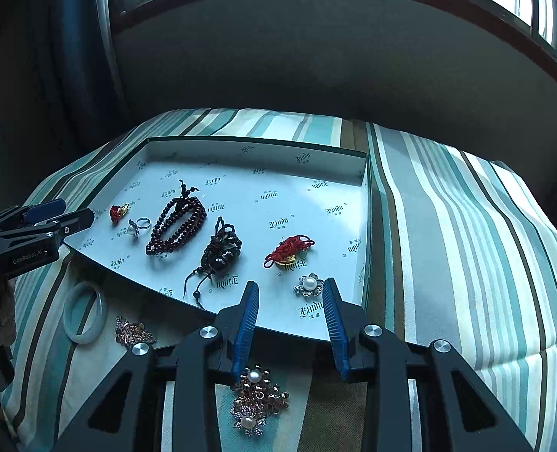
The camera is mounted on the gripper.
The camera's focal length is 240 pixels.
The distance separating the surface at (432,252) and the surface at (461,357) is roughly 0.174 m.
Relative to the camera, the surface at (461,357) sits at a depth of 0.052 m.
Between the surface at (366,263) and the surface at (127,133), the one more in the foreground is the surface at (366,263).
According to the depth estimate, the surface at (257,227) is 0.229 m from the camera.
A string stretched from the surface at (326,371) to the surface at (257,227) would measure 0.145 m.
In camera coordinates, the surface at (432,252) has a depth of 0.198 m.
